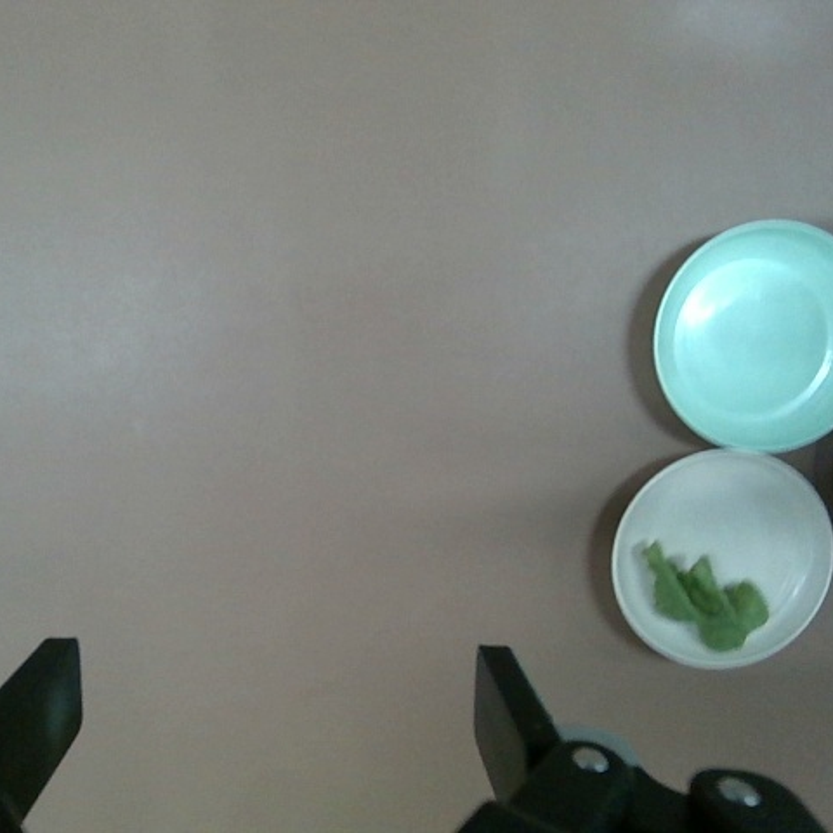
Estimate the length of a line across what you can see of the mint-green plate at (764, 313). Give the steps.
Actual size: about 19.8 cm
Edges: (762, 221), (762, 450)
Size in pixels = 450 - 221 = 229 px
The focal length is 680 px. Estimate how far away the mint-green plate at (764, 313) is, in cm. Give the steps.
Depth = focal length * actual size / size in pixels = 680 * 19.8 / 229 = 58.8 cm
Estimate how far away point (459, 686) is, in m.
0.629
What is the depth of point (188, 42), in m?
0.578
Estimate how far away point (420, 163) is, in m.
0.587
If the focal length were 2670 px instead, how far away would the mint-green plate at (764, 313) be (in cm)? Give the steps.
Depth = focal length * actual size / size in pixels = 2670 * 19.8 / 229 = 230.9 cm
